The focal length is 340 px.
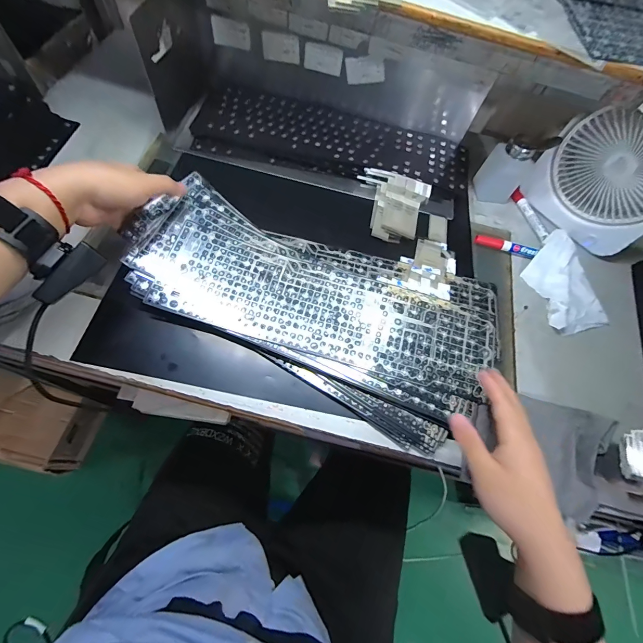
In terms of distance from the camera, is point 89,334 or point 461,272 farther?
point 461,272

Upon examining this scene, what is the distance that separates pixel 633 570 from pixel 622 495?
154.6cm

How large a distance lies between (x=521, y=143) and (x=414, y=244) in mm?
227

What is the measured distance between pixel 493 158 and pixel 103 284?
61.4 centimetres

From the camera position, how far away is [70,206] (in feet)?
1.09

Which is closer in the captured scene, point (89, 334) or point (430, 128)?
point (89, 334)

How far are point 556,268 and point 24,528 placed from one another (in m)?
1.67

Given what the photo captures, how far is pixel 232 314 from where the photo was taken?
413 mm

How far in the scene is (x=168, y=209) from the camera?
17.34 inches

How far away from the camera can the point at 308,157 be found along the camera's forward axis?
556mm

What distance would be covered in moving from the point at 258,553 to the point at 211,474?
15.1 centimetres

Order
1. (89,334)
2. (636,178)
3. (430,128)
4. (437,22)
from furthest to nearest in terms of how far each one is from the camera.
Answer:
(430,128), (636,178), (89,334), (437,22)

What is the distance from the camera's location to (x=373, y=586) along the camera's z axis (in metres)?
0.54

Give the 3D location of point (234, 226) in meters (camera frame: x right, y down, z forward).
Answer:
(-0.117, -0.130, 0.456)

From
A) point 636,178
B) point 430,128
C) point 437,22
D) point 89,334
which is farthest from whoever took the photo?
point 430,128

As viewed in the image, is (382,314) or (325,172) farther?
(325,172)

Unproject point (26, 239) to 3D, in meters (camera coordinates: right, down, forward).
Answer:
(-0.262, -0.074, 0.303)

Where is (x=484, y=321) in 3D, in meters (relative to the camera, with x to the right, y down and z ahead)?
(0.216, -0.001, 0.447)

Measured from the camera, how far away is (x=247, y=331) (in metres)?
0.41

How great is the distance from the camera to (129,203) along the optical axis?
36.8 centimetres

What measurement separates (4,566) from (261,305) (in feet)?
4.51

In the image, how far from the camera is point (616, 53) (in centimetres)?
33.4

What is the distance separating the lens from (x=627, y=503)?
0.41 metres
